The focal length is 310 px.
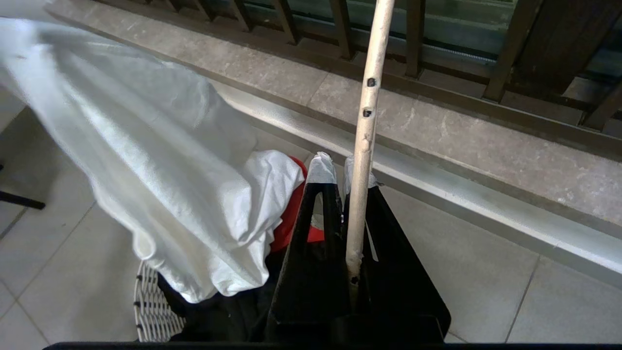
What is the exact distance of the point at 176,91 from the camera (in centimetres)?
30.9

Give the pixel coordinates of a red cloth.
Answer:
(291,213)

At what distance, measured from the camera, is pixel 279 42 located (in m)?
0.65

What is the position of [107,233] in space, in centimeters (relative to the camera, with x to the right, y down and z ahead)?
(-67.1, 18.6, 101.7)

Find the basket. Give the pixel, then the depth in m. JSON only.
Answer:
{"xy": [151, 310], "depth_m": 0.507}

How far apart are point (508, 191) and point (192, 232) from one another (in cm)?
45.7

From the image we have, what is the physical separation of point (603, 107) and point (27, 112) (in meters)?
1.83

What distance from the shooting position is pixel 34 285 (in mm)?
1024

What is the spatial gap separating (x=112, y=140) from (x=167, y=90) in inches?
2.73

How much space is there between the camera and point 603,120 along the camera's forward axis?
398 millimetres

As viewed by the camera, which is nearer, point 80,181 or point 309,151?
point 309,151

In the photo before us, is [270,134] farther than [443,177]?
Yes

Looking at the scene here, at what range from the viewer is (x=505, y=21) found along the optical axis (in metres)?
0.43

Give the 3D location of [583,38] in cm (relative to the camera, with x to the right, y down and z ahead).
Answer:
(32.1, -16.4, 37.3)

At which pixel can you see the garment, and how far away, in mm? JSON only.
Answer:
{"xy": [145, 145], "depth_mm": 293}

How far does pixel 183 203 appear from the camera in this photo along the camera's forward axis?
1.061 ft

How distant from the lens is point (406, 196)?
78.2 centimetres

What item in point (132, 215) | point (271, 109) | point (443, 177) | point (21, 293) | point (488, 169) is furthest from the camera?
point (21, 293)

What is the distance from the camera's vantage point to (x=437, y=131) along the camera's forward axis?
1.743ft

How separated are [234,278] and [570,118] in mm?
498
